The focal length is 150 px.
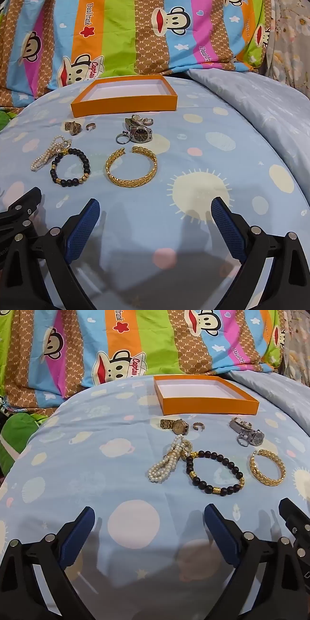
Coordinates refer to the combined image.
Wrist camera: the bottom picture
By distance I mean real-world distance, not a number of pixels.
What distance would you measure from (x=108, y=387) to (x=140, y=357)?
197 millimetres

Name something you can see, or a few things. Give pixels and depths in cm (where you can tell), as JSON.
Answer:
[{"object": "striped cartoon-monkey quilt", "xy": [124, 346], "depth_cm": 42.9}, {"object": "empty orange tray", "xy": [207, 406], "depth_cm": 24.1}, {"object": "gold bangle", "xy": [267, 467]}, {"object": "small ring", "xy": [198, 426]}, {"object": "gold watch", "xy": [176, 425], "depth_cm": 21.2}, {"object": "pearl strand", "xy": [164, 466]}]

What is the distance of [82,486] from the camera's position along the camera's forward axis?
0.154m

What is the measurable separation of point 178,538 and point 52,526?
0.128m

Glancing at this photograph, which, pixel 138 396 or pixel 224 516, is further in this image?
pixel 138 396

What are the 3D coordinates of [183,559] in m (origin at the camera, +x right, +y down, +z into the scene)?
(0.023, 0.075, 0.098)

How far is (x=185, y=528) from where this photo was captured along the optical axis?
117 millimetres

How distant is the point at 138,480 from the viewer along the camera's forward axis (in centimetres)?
15.6

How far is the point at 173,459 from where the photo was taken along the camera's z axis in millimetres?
163

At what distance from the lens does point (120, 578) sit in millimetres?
89

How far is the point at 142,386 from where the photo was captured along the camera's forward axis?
38.1 centimetres

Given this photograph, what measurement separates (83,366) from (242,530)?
70.0 cm

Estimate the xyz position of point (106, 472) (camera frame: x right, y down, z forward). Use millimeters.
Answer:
(-57, 9, 167)

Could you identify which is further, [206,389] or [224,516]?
[206,389]

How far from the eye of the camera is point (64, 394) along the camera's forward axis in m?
0.486

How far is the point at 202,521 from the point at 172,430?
0.468 ft

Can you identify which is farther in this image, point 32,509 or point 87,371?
point 87,371

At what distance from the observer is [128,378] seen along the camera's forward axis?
45.8 cm
